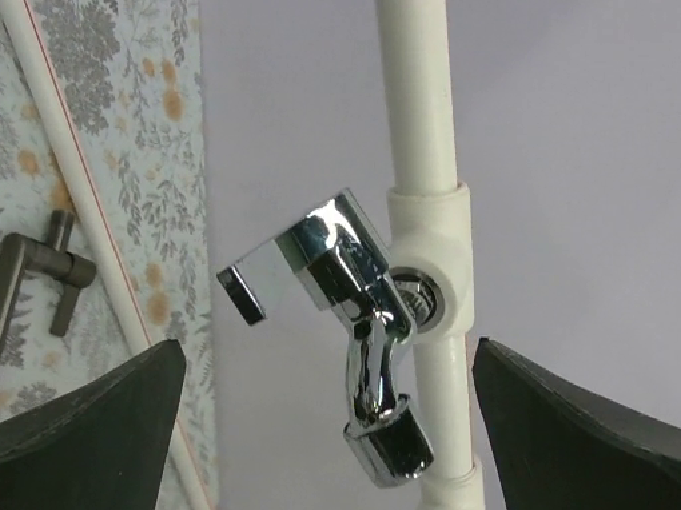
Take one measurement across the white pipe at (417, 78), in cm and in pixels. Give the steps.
Actual size ~ 2.4 cm
Edges: (385, 81), (449, 77)
Size in pixels = sqrt((449 - 385)**2 + (81 - 77)**2) = 64 px
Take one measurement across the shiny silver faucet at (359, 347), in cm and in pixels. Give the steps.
Actual size ~ 7.4 cm
Edges: (281, 232), (432, 453)
Size in pixels = sqrt((432 - 281)**2 + (453 - 232)**2) = 268 px
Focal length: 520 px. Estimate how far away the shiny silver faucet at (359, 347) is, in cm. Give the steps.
Depth = focal length * actual size / size in pixels = 520 * 7.4 / 268 = 14.4 cm
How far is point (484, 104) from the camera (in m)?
0.608
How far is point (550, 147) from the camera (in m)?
0.589
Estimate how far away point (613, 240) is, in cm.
57.6
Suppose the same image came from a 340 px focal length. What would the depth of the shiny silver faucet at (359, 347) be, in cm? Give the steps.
Depth = focal length * actual size / size in pixels = 340 * 7.4 / 268 = 9.4 cm
